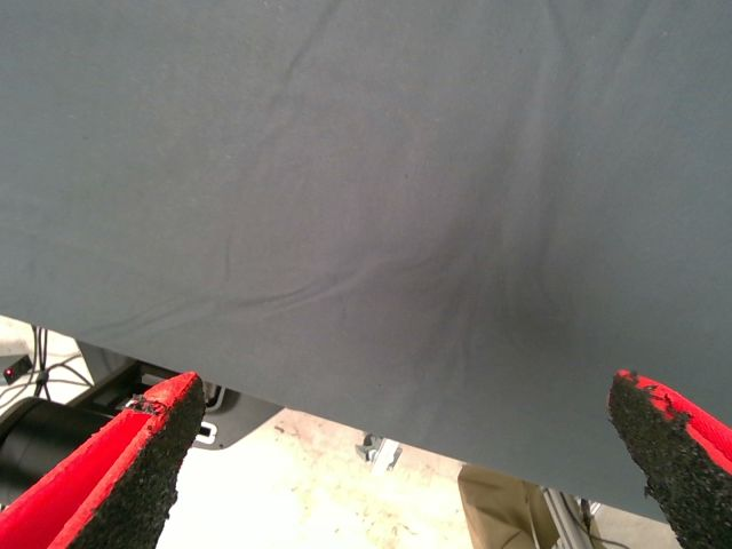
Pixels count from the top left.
the point at [303, 53] distance from viewpoint ... 9.6 inches
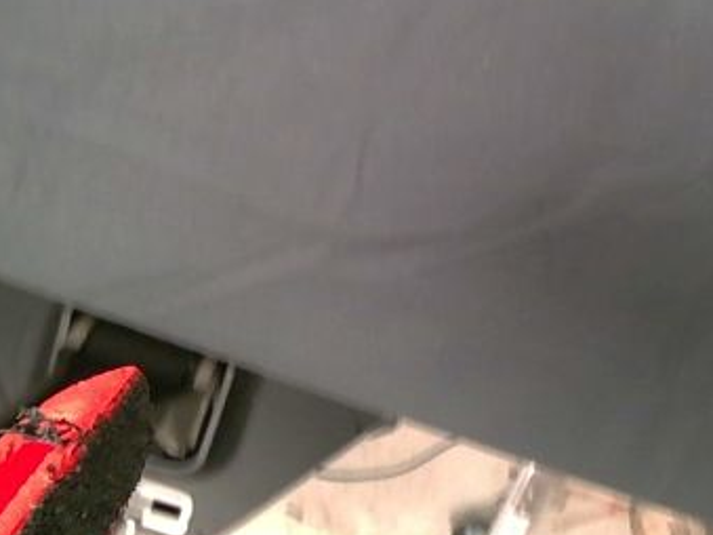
the point at [1, 85] distance from viewpoint ... 12.4 inches
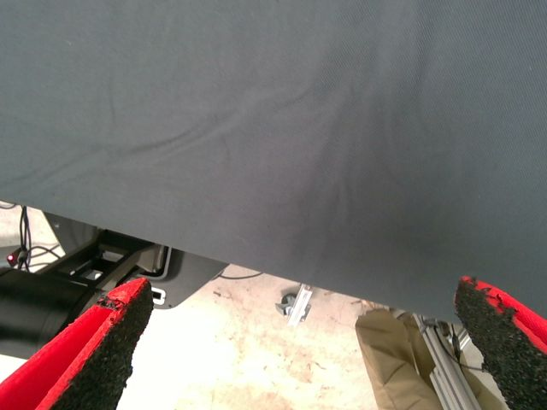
the point at [336, 95] distance from viewpoint ... 8.4 inches
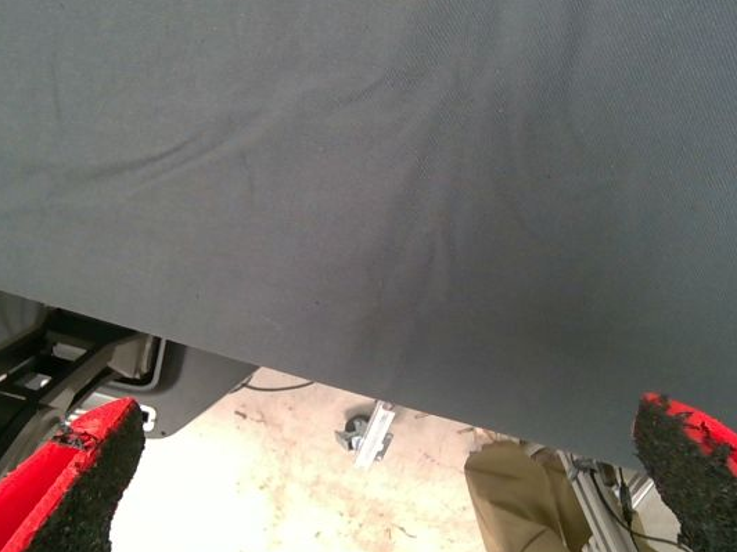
the point at [590, 367] distance from viewpoint ... 10.4 inches
